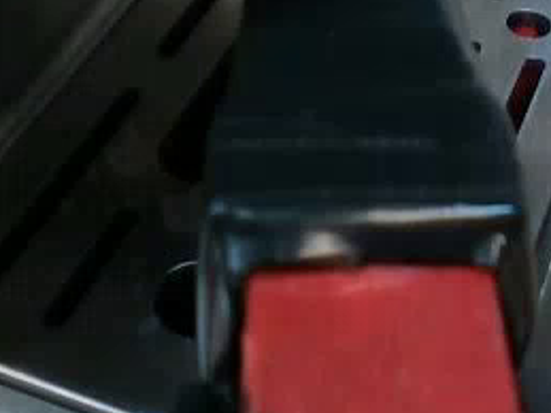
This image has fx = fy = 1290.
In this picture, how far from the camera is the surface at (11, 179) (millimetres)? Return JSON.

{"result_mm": 263}

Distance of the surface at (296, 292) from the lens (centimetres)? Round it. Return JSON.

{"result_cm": 10}

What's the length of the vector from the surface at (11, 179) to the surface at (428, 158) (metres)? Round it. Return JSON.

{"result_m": 0.17}

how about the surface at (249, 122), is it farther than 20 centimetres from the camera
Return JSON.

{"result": false}

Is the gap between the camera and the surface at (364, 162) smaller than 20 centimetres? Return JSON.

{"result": true}

